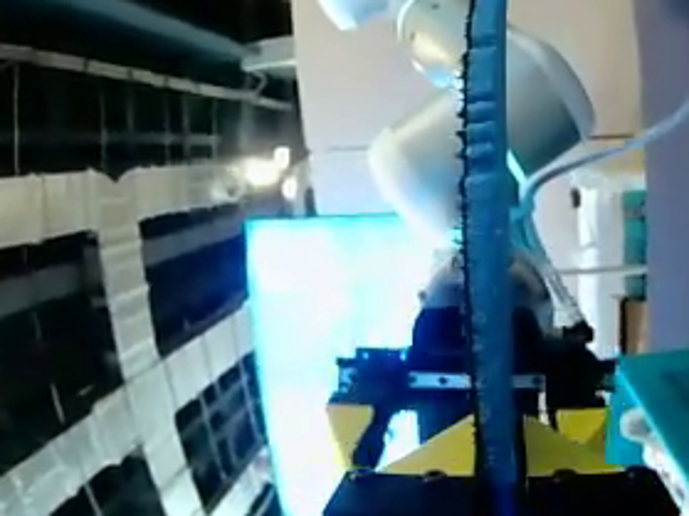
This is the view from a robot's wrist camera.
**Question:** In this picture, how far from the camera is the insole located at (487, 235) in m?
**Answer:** approximately 0.09 metres

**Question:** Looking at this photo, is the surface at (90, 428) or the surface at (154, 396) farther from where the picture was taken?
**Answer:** the surface at (154, 396)

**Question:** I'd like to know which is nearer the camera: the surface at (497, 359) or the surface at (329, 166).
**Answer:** the surface at (497, 359)

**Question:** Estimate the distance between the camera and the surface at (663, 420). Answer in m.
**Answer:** approximately 0.41 metres

